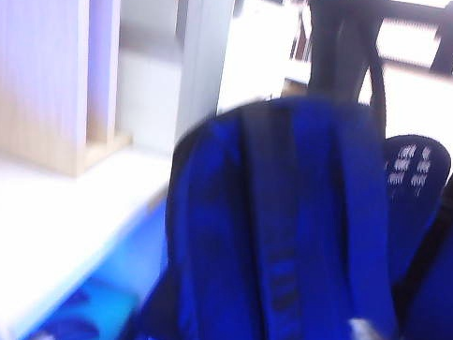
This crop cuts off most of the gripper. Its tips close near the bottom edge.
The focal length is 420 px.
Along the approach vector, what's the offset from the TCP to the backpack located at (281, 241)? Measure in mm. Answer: 272
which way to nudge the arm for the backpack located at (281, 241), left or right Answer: right
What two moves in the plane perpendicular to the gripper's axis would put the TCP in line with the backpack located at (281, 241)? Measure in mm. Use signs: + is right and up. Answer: 46, -192
